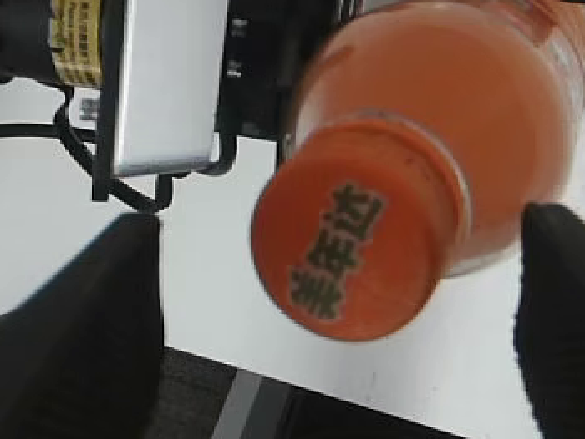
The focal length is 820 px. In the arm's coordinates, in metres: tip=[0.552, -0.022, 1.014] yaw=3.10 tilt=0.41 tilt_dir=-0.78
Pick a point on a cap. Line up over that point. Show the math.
Cap: at (350, 251)
Going straight down, the gripper lands at: (342, 273)
Gap right in the image ≈ 0.002 m
Gap up in the image ≈ 0.005 m
Image right, in the arm's axes = (cos(yaw), sin(yaw)) = (cos(3.10), sin(3.10)) = (-0.999, 0.042)
Image up, in the arm's axes = (-sin(yaw), cos(yaw)) = (-0.042, -0.999)
Move = gap right · image right + gap up · image up = 0.002 · (-0.999, 0.042) + 0.005 · (-0.042, -0.999) = (-0.002, -0.005) m
New position = tip + move = (0.552, -0.022) + (-0.002, -0.005) = (0.550, -0.027) m
Distance to move = √((-0.002)² + (-0.005)²) = 0.005 m
Lined up before the move (within 0.02 m)? 0.005 < 0.02, so yes
